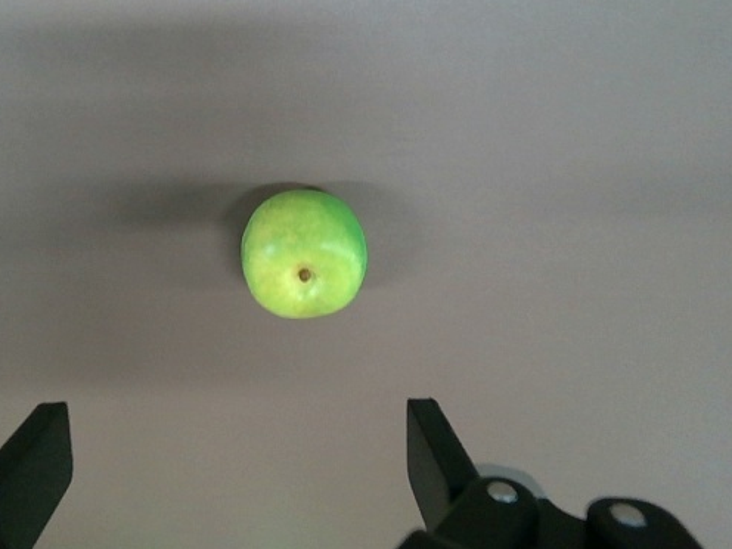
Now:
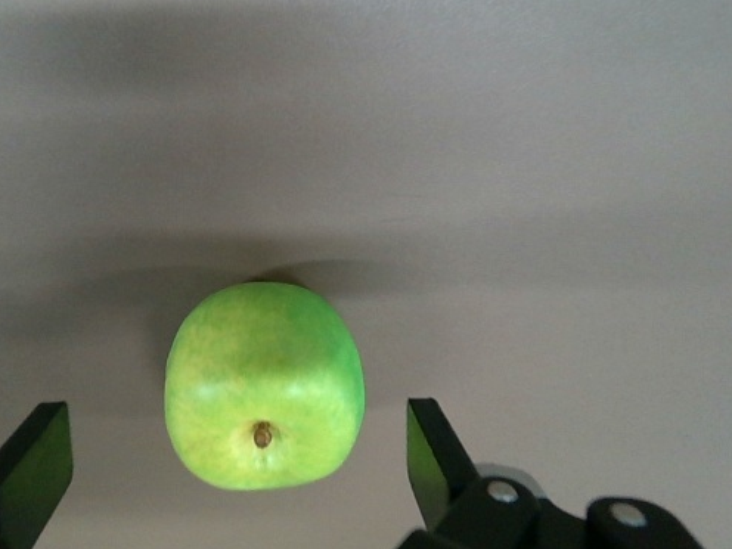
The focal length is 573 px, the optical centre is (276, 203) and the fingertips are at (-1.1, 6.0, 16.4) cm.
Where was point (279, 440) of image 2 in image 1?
[314, 278]
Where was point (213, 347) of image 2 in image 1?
[277, 219]
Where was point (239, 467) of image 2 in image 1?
[290, 295]
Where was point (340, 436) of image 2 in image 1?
[352, 276]
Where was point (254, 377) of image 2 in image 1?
[302, 236]
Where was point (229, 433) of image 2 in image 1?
[285, 270]
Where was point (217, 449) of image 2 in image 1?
[277, 281]
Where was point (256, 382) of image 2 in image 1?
[303, 238]
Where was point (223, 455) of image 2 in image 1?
[280, 285]
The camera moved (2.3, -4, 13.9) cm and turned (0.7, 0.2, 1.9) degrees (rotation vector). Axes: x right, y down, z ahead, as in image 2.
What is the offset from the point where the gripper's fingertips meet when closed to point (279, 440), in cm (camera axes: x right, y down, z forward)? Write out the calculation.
In image 1: (314, 278)
Lens distortion: small
Corrected for the turn = (314, 278) rotated by (-0.7, -0.2, -1.9) degrees = (315, 284)
Shift in y = 284 - 440 = -156 px
Pixels from centre = 284 - 203 = 81 px
Depth = (focal length × move down - pixels from centre × move ahead) / shift = (573 × (-4) - 81 × 13.9) / (-156) = (-2292 - 1125.9) / (-156) = -3417.9 / (-156) = 21.9 cm
Right of the camera = (x - centre x) × depth / focal length = (279 - 276) × 21.9 / 573 = 0.1 cm
Down from the camera = (y - centre y) × depth / focal length = (440 - 203) × 21.9 / 573 = 9.1 cm
From the fingertips = (right, down, depth) - fingertips = (0.1, 9.1, 21.9) - (-1.1, 6.0, 16.4) = (1.2, 3.1, 5.5) cm
Would closing now pinch that exact spot? no
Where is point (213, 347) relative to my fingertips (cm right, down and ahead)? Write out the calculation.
In image 1: (277, 219)
Lens distortion: small
Corrected for the turn = (277, 219) rotated by (-0.7, -0.2, -1.9) degrees = (276, 226)
Shift in y = 226 - 347 = -121 px
Pixels from centre = 226 - 203 = 23 px
Depth = (focal length × move down - pixels from centre × move ahead) / shift = (573 × (-4) - 23 × 13.9) / (-121) = (-2292 - 319.7) / (-121) = -2611.7 / (-121) = 21.6 cm
Right of the camera = (x - centre x) × depth / focal length = (213 - 276) × 21.6 / 573 = -2.4 cm
Down from the camera = (y - centre y) × depth / focal length = (347 - 203) × 21.6 / 573 = 5.4 cm
From the fingertips = (right, down, depth) - fingertips = (-2.4, 5.4, 21.6) - (-1.1, 6.0, 16.4) = (-1.3, -0.6, 5.2) cm
Would closing now pinch that exact spot? no
